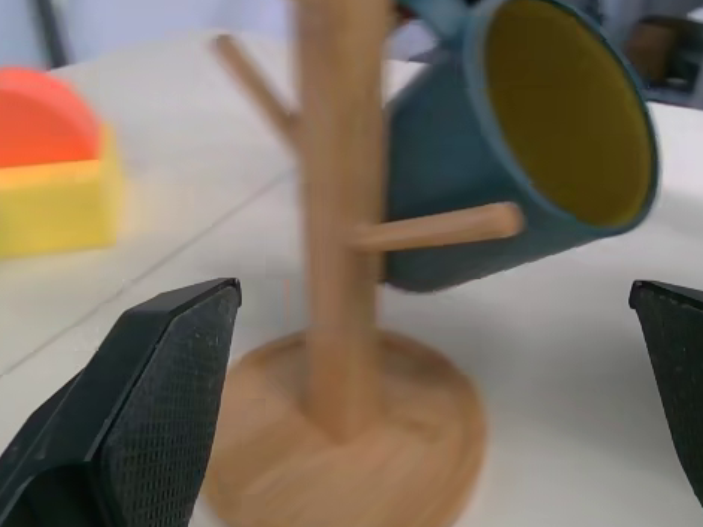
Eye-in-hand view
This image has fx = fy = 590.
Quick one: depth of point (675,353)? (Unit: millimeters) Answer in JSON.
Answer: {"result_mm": 86}
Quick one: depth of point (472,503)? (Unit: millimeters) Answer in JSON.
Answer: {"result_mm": 245}
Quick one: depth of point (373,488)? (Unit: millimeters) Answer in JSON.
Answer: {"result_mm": 231}
